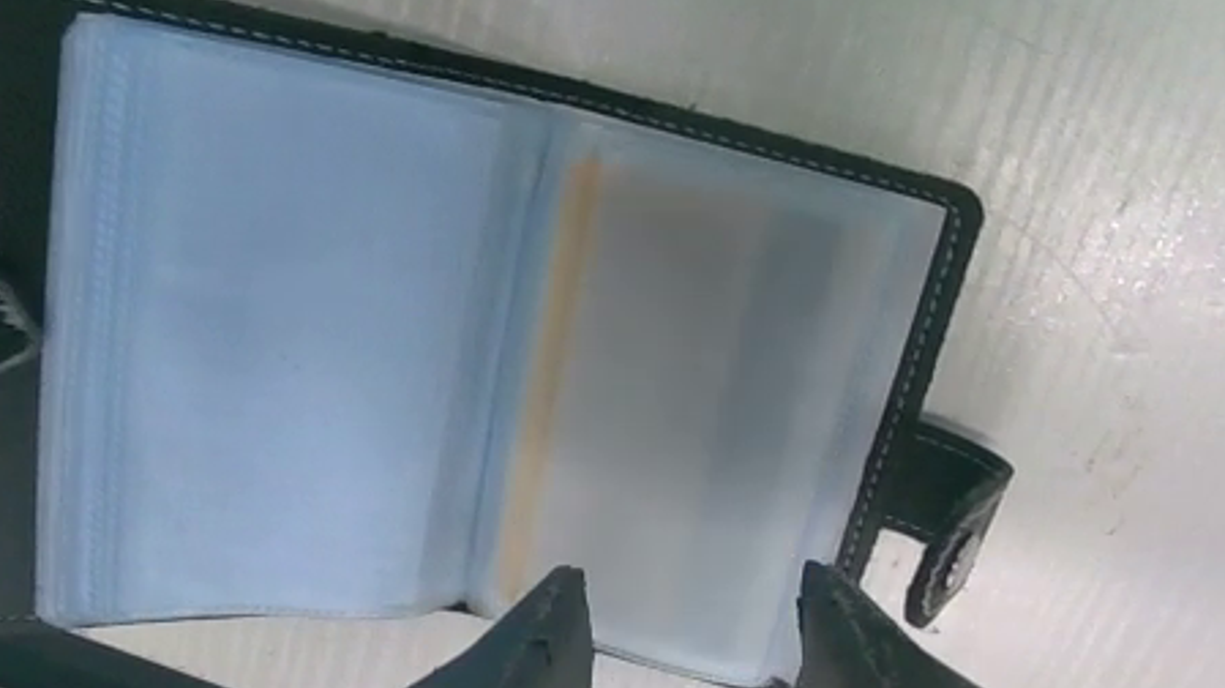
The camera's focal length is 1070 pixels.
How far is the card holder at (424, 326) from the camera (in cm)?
16.4
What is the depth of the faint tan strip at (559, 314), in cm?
20.0
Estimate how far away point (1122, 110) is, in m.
0.177
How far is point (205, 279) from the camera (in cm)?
15.7
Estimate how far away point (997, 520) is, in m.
0.200
